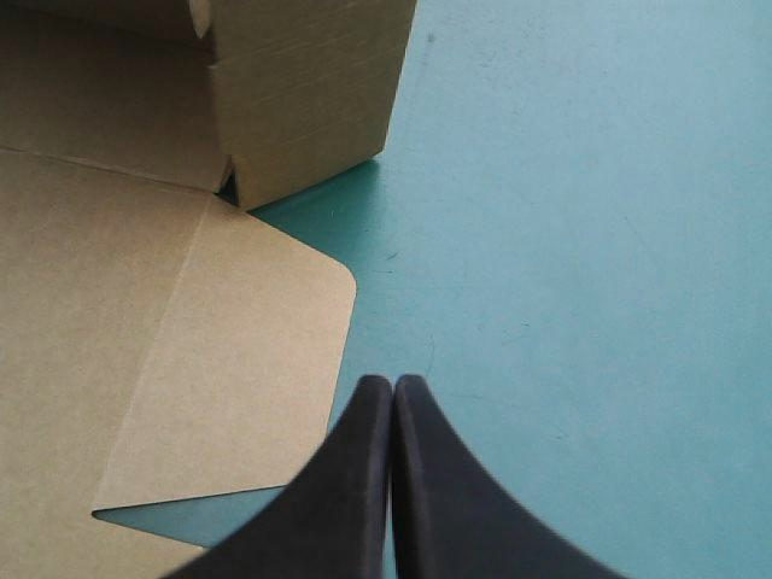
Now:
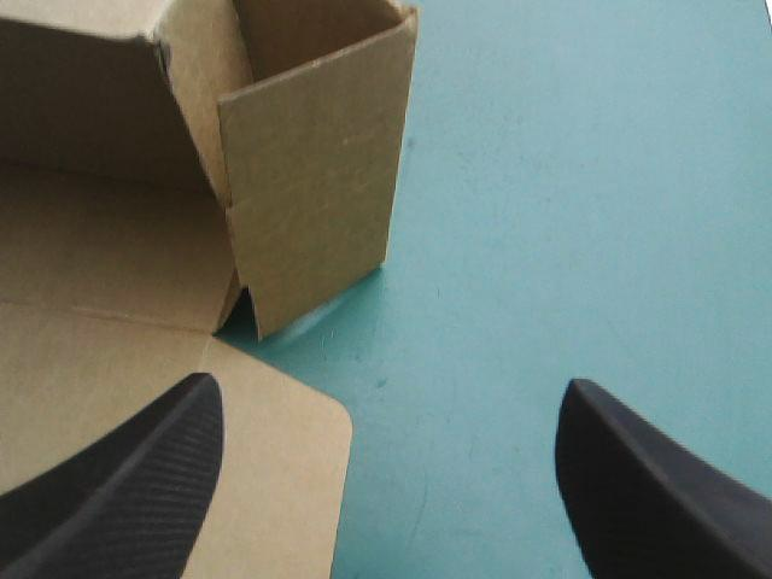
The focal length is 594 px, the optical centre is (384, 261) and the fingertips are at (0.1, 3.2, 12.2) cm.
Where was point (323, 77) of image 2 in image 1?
out of view
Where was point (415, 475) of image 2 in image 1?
[422, 341]
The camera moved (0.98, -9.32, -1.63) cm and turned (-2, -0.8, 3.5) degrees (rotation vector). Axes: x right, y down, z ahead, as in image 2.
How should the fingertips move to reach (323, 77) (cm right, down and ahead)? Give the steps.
Same point in image 1: out of view, so can't triangulate
Depth ≈ 23.5 cm
Right of the camera = (x - centre x) * depth / focal length = (323 - 384) * 23.5 / 594 = -2.4 cm
Down from the camera = (y - centre y) * depth / focal length = (77 - 261) * 23.5 / 594 = -7.3 cm
From the fingertips = (right, down, depth) - fingertips = (-2.4, -7.3, 23.5) - (0.1, 3.2, 12.2) = (-2.5, -10.5, 11.3) cm
Between the fingers? no
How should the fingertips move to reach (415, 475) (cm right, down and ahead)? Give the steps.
Same point in image 1: (422, 341)
Lens distortion: small
Without the rotation = (422, 341) rotated by (2, 0.8, -3.5) degrees = (434, 317)
Parallax in y = 317 - 475 = -158 px
Pixels from centre = 317 - 261 = 56 px
Depth = (focal length * move down - pixels from centre * move ahead) / parallax = (594 * (-9.32) - 56 * (-1.63)) / (-158) = (-5536.08 - (-91.28)) / (-158) = -5444.8 / (-158) = 34.5 cm
Right of the camera = (x - centre x) * depth / focal length = (415 - 384) * 34.5 / 594 = 1.8 cm
Down from the camera = (y - centre y) * depth / focal length = (475 - 261) * 34.5 / 594 = 12.4 cm
From the fingertips = (right, down, depth) - fingertips = (1.8, 12.4, 34.5) - (0.1, 3.2, 12.2) = (1.7, 9.2, 22.3) cm
Between the fingers? no
